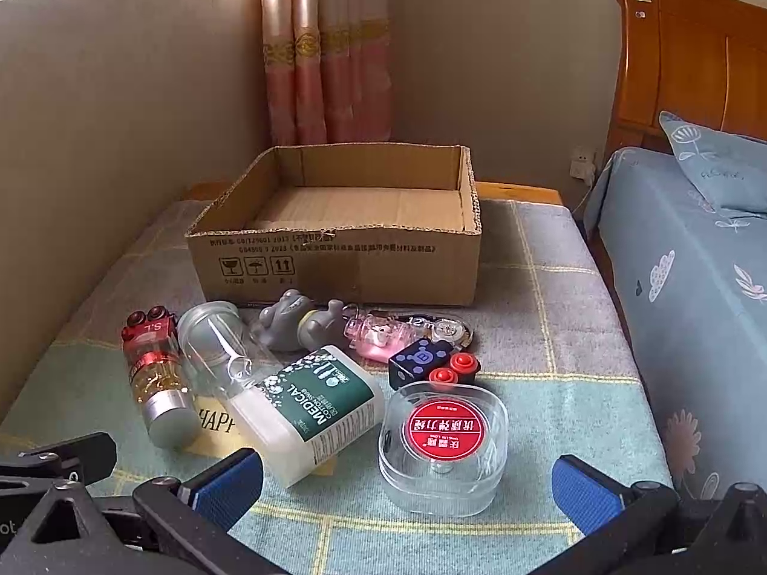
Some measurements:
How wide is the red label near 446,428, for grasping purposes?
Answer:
47mm
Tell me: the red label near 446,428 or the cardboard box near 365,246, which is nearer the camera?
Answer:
the red label
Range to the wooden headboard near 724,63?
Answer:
942mm
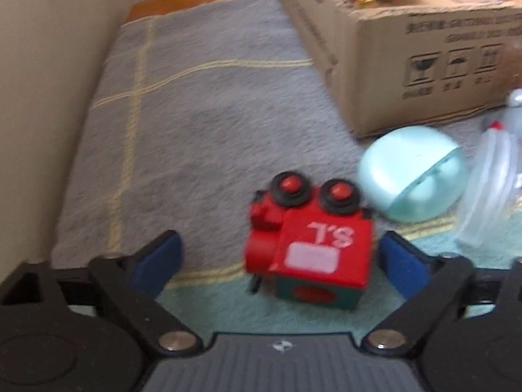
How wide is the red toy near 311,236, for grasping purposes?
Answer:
46mm
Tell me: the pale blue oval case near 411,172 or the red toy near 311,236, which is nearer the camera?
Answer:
the red toy
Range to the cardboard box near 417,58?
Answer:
168mm
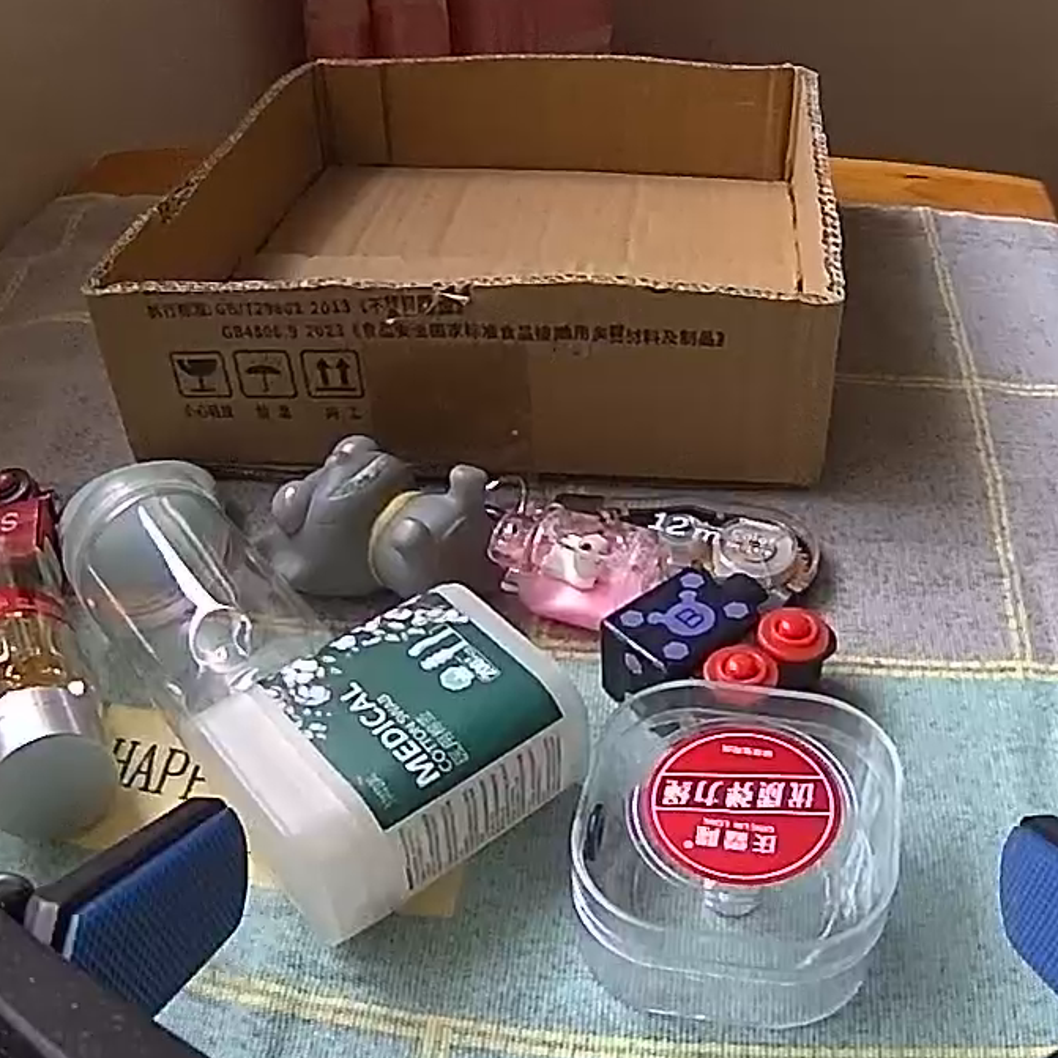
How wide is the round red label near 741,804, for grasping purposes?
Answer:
47mm
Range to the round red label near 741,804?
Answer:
261mm
